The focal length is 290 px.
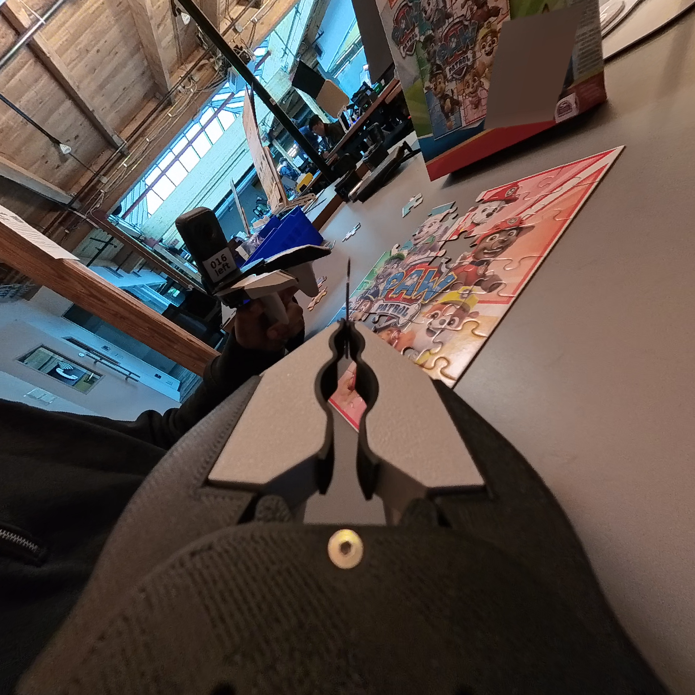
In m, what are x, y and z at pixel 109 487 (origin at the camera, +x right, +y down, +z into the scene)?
(-0.239, 0.141, 0.293)

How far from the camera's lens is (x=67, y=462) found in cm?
29.5

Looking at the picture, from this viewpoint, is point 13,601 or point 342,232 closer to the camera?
point 13,601

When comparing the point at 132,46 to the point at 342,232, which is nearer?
the point at 342,232

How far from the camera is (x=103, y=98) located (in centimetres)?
403.7

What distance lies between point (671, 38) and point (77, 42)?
212.03 inches

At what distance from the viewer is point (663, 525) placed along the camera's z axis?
0.292ft

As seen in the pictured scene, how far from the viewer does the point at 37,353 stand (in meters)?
3.771

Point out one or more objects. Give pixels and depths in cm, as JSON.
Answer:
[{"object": "puzzle", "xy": [488, 286], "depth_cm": 20.9}]

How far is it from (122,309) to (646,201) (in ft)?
7.147

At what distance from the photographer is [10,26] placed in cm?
255.7

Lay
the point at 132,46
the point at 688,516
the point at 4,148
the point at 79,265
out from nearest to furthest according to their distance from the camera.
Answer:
1. the point at 688,516
2. the point at 79,265
3. the point at 4,148
4. the point at 132,46

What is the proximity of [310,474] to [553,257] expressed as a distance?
0.652ft

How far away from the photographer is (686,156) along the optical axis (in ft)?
0.520

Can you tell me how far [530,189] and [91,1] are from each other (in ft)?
17.321

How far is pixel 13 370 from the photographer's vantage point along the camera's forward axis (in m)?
3.345

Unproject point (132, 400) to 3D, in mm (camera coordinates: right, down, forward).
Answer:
(-3140, 775, 4262)

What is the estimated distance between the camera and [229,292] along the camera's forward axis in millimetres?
306
